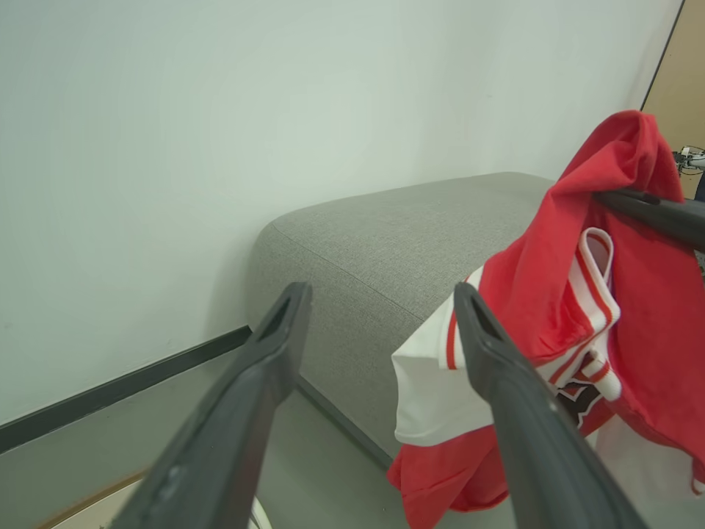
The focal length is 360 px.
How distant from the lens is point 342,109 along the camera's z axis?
0.753 meters

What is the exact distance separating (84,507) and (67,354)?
284 millimetres

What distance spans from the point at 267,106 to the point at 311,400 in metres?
0.552

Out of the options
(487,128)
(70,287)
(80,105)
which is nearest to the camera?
(80,105)

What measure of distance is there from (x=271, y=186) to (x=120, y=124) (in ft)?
0.872

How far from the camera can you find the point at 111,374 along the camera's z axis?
63.8 cm

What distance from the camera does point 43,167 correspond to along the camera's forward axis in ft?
1.516

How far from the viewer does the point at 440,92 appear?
94.1 cm

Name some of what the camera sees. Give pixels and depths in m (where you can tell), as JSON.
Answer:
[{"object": "hanging clothing", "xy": [642, 331]}, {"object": "seat", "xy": [377, 235], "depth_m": 0.590}]

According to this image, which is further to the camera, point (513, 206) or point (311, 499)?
point (513, 206)

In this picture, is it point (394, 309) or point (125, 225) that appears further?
point (125, 225)

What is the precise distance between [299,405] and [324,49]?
0.672 meters

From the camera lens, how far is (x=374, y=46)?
739mm

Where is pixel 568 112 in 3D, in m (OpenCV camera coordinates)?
(1.049, -0.741, 1.668)

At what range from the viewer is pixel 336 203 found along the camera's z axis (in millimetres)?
725

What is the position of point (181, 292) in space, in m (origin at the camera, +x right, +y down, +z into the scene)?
(-0.312, 0.052, 0.672)

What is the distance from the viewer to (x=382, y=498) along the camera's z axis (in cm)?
56.4

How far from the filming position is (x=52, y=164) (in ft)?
1.533
